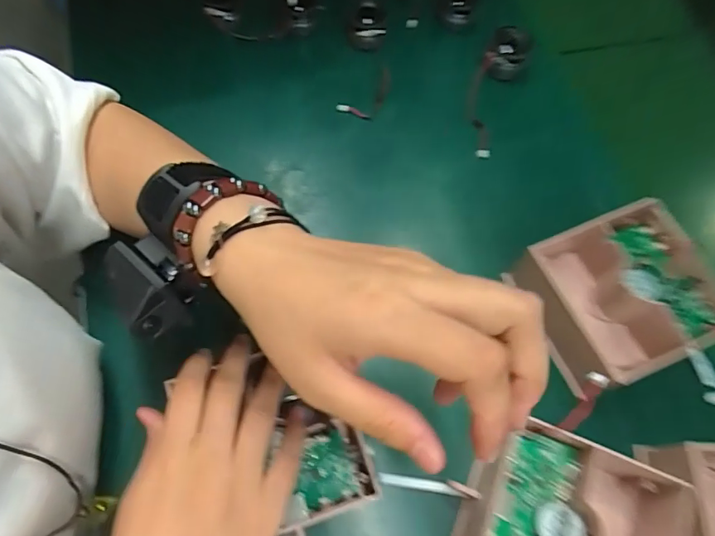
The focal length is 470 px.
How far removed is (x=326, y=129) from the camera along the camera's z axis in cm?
43.3

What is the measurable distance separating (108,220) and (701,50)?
840 millimetres

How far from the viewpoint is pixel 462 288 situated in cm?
17.1

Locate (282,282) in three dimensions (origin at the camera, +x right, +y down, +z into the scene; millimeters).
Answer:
(-30, 6, 186)

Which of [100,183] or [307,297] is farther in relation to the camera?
[100,183]

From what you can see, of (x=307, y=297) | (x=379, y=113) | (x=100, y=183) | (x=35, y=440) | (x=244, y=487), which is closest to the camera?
(x=307, y=297)

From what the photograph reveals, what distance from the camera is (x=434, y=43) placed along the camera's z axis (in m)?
0.445

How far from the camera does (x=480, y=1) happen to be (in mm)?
438

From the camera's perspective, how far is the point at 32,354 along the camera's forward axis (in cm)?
20.4

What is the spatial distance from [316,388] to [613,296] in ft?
0.791

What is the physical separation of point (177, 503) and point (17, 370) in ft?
0.308

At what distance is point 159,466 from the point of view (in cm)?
22.7

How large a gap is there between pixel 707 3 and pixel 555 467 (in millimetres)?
698

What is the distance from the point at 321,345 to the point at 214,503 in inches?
4.41

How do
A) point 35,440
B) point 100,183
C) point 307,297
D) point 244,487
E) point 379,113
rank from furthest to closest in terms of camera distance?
point 379,113
point 100,183
point 244,487
point 35,440
point 307,297

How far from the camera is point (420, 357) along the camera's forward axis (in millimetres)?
157

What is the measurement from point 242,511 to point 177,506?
3.1cm

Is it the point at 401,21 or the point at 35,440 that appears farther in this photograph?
the point at 401,21

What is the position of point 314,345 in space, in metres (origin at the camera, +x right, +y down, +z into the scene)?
(-0.016, 0.029, 0.172)

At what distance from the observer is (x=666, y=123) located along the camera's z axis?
2.798 feet

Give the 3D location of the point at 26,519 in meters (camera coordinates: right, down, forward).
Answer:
(-0.142, 0.109, 0.189)

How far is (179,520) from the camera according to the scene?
210 millimetres

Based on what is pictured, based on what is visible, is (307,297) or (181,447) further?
(181,447)
